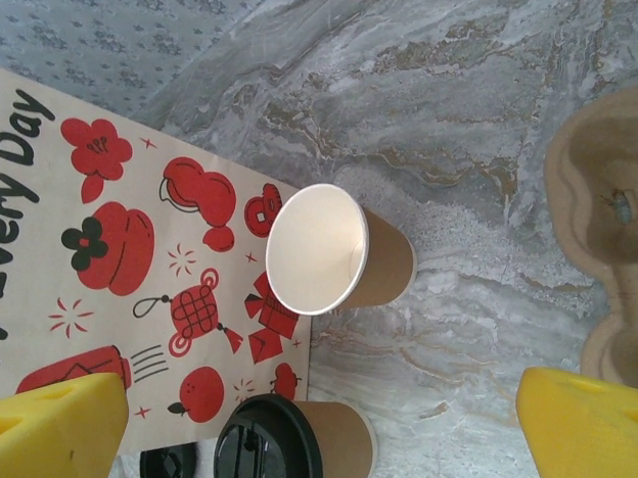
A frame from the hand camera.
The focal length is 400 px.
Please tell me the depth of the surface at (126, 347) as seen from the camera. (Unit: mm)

241 mm.

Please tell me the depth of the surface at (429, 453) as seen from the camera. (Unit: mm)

279 mm.

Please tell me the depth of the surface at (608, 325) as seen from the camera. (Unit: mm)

193 mm.

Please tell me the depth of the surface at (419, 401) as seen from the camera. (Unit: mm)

291 mm.

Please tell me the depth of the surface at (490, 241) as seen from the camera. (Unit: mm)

281 mm.

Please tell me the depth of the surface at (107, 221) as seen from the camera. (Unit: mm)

242 mm.

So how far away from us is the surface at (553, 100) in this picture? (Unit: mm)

271 mm.

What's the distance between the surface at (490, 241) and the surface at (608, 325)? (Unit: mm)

99 mm.

